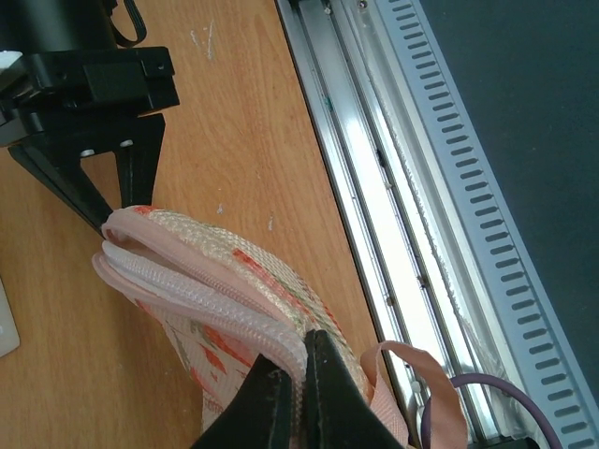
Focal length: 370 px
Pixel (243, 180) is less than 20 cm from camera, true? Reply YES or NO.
NO
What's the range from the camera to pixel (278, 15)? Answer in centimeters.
35.6
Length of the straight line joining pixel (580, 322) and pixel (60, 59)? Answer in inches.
14.1
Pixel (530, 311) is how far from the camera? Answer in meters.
0.274
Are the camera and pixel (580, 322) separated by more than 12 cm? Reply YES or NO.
YES
